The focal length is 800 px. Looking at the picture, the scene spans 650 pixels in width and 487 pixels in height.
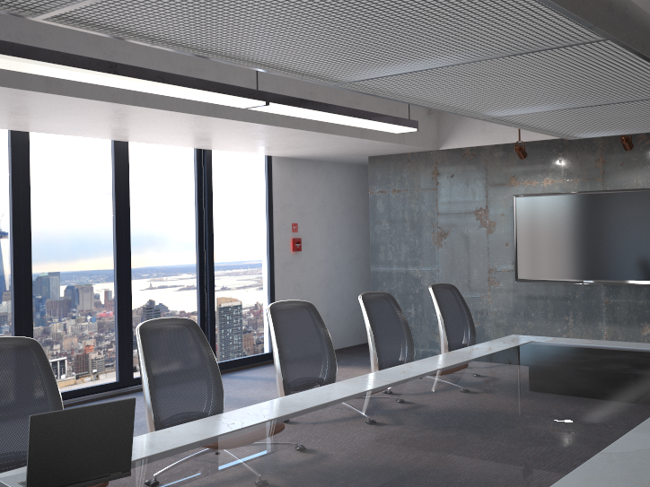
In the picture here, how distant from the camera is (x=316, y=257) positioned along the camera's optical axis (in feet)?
34.6

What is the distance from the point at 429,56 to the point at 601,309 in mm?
5714

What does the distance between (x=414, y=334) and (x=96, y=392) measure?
383cm

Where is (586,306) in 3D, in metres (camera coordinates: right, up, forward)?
(2.74, -0.66, 8.42)

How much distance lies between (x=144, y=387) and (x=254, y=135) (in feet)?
14.2

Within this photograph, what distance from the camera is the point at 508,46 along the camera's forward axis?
3.22 meters

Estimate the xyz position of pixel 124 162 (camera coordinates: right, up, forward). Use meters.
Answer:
(-2.06, 0.83, 8.11)

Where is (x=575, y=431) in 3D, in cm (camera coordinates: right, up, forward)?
(101, -76, 326)

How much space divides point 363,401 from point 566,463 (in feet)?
4.18

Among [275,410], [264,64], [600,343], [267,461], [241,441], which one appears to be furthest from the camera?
[600,343]

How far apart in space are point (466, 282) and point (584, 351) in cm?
386

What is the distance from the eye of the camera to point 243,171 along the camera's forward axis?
948 centimetres

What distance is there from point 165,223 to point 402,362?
13.0 ft

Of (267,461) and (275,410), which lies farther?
(275,410)

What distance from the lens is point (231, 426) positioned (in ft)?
11.3

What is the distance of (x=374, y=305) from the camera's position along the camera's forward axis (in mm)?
5384

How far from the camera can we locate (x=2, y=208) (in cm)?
703

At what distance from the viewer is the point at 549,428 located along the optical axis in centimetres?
332

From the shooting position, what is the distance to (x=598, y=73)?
3856 mm

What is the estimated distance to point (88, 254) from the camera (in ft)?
25.5

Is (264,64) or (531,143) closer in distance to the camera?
(264,64)

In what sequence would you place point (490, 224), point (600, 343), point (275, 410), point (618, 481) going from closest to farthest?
point (618, 481), point (275, 410), point (600, 343), point (490, 224)
